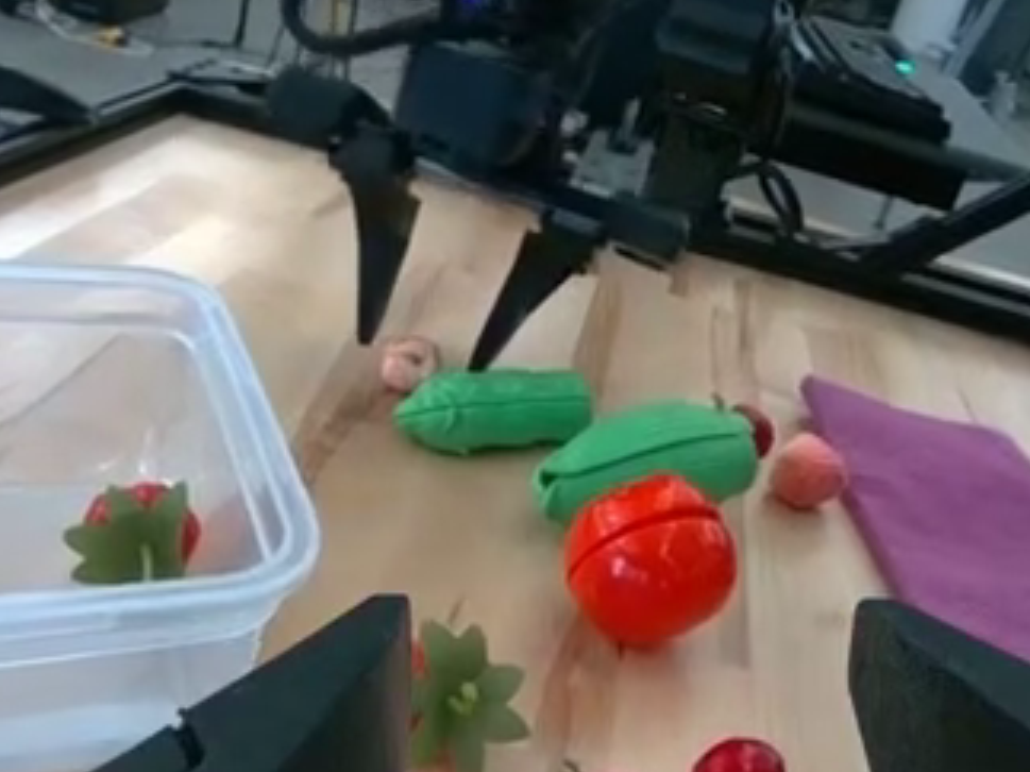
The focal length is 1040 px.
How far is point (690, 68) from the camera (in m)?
0.571
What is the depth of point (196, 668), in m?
0.242
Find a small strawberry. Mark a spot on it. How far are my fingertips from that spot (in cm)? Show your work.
Where the fingertips would meet: pixel (637, 640), depth: about 11.0 cm
Small strawberry: pixel (145, 531), depth: about 28.3 cm
Ahead = object depth - fingertip depth = 28.3 - 11.0 = 17.3 cm
Right of the fingertips: about -11.9 cm
Down from the fingertips: about 0.0 cm
Straight-line distance = sqrt(ahead^2 + right^2 + down^2) = sqrt(17.3^2 + (-11.9)^2 + 0.0^2) = 21.0 cm
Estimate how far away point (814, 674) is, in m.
0.322
